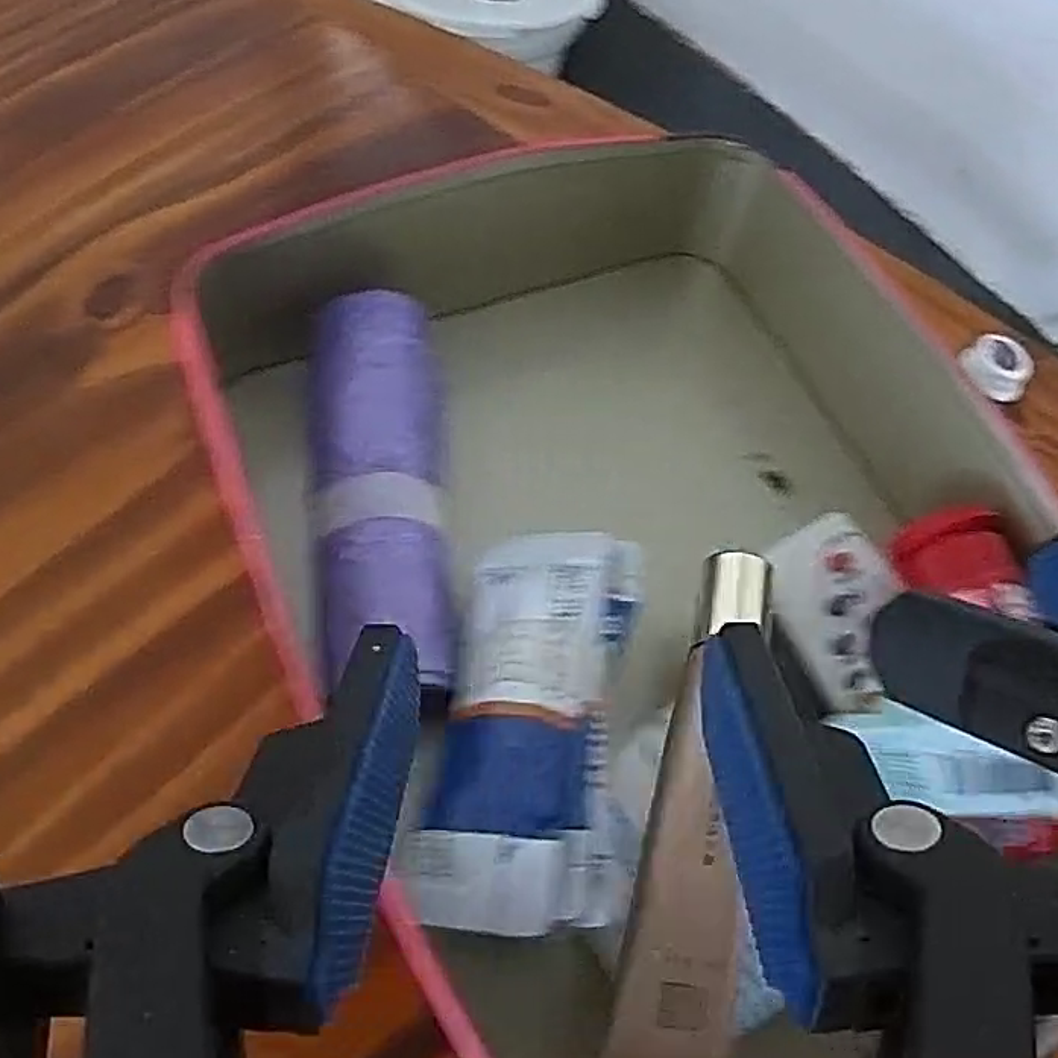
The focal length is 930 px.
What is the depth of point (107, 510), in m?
0.234
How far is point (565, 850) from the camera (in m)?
0.162
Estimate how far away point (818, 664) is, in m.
0.218
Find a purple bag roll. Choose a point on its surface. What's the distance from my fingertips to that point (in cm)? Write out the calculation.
Where the fingertips would meet: at (549, 654), depth ≈ 13.1 cm
Purple bag roll: at (377, 422), depth ≈ 22.4 cm
Forward = object depth − fingertip depth = 22.4 − 13.1 = 9.3 cm
Right of the fingertips ≈ -4.2 cm
Down from the fingertips ≈ -3.2 cm
Straight-line distance = √(forward² + right² + down²) = √(9.3² + (-4.2)² + (-3.2)²) = 10.7 cm
